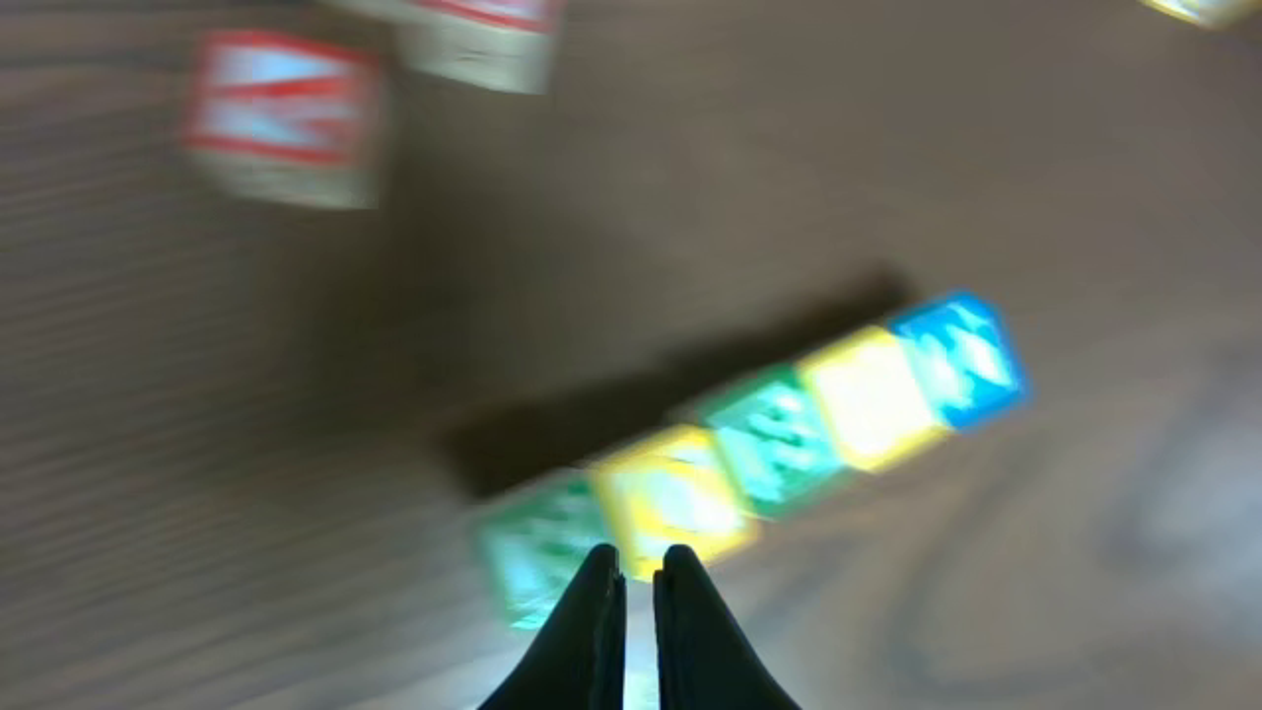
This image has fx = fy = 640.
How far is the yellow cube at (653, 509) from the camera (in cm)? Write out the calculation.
Real size: about 3.2 cm
Opposite edges: (611, 527), (729, 477)
Size in the image = sqrt((729 - 611)^2 + (527 - 477)^2) = 128 px
Distance = focal length * real size / size in the image = 640 * 3.2 / 128 = 16.0 cm
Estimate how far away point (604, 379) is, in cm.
18.6
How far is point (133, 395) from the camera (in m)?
0.159
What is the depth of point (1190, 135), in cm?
25.5
